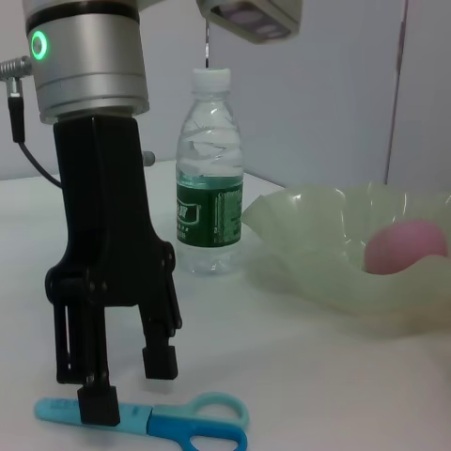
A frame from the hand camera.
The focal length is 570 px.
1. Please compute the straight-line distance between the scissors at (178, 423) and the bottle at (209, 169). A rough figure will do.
approx. 226 millimeters
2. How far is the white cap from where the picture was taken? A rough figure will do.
approx. 457 millimeters
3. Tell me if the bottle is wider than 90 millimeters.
no
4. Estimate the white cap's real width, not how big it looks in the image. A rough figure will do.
approx. 18 millimeters
